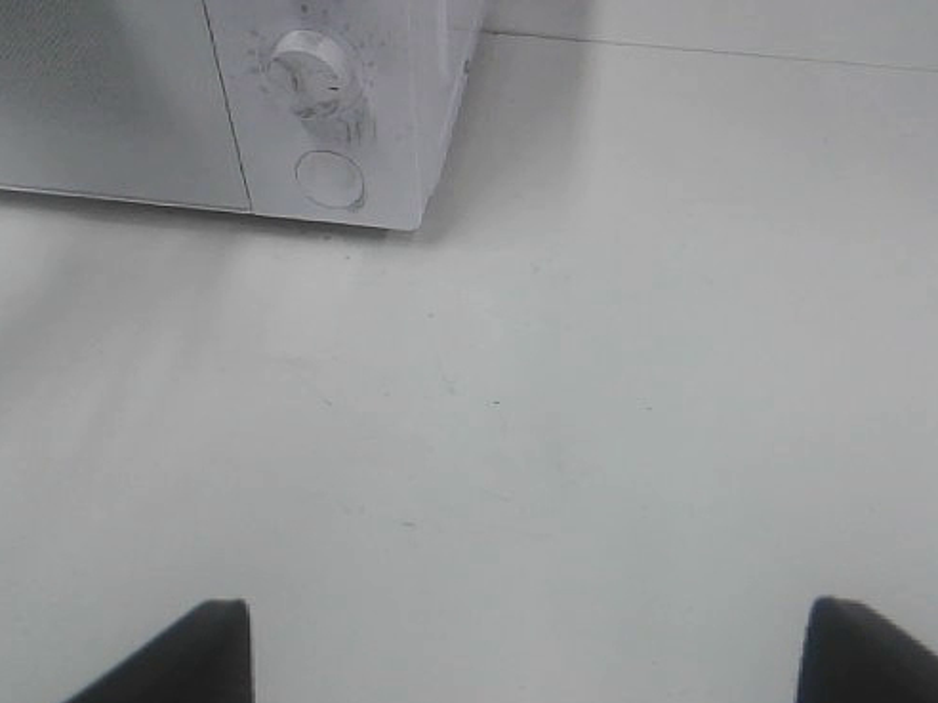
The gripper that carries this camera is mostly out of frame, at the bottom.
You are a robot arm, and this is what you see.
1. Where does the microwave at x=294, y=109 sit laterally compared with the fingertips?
left by 10.2cm
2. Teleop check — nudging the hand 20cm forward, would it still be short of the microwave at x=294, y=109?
yes
